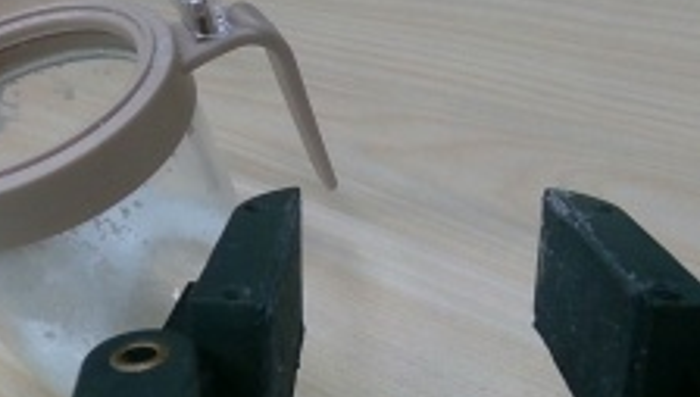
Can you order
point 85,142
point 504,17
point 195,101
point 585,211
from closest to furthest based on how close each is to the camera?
point 585,211 < point 85,142 < point 195,101 < point 504,17

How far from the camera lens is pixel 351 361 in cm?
20.0

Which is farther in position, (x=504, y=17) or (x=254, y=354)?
(x=504, y=17)

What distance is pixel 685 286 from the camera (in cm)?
7.4

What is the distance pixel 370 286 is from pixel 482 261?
3.7cm

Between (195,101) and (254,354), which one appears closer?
(254,354)

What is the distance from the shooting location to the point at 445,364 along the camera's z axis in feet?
0.64

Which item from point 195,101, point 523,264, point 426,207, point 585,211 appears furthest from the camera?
point 426,207

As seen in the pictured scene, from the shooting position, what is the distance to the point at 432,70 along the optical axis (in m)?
0.29

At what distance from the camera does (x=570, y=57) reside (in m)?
0.28

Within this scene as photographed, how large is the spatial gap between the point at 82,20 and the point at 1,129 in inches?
1.46

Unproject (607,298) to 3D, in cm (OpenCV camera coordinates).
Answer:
(3.1, 1.2, 8.0)

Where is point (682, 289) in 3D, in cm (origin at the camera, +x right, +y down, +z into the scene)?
(3.7, 1.0, 7.4)

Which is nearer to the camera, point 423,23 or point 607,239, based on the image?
point 607,239

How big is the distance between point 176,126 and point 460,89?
0.15 m

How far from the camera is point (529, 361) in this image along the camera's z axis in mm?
191

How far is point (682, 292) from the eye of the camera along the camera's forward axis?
0.240 feet

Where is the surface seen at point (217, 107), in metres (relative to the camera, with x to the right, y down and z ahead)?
(-0.058, -0.040, 0.300)

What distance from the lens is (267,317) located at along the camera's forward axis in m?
0.07

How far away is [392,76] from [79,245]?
17.7cm

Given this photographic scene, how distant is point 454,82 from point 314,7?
0.10 m

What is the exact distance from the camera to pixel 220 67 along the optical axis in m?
0.32

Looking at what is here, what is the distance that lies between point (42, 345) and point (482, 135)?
0.17 m
